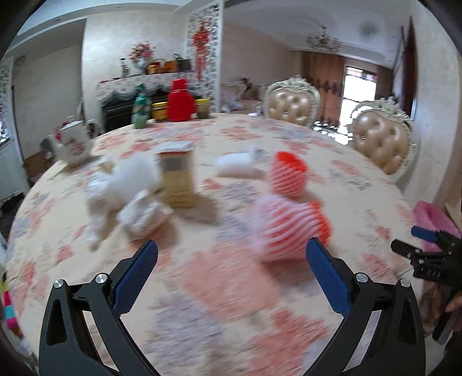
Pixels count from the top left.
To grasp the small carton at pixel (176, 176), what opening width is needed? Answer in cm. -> Maybe 4.9 centimetres.
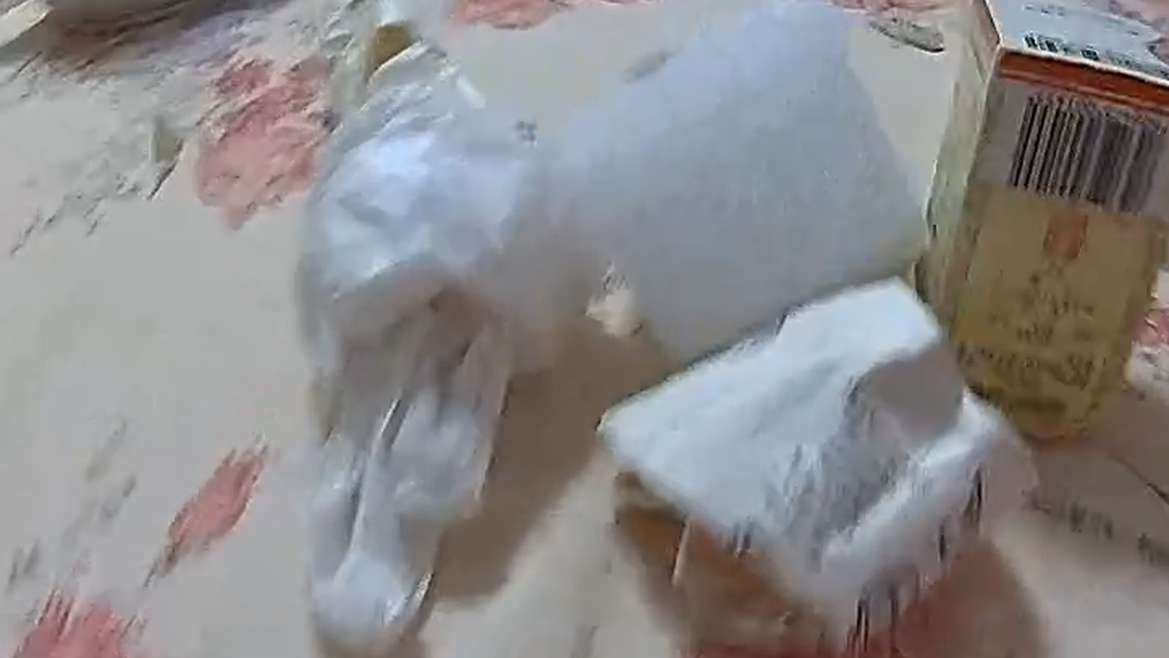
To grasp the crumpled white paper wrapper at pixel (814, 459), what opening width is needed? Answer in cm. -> Maybe 5.5 centimetres.
